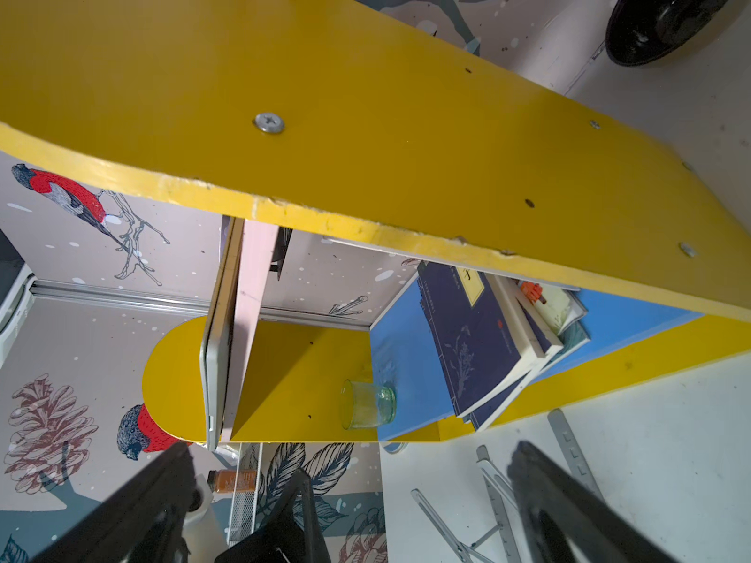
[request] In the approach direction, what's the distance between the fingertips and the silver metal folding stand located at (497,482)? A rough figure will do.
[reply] 15 cm.
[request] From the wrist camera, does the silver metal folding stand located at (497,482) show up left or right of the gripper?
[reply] Right.
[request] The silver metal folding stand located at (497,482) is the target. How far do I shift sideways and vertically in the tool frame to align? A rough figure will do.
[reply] 15 cm to the right, then 24 cm down.
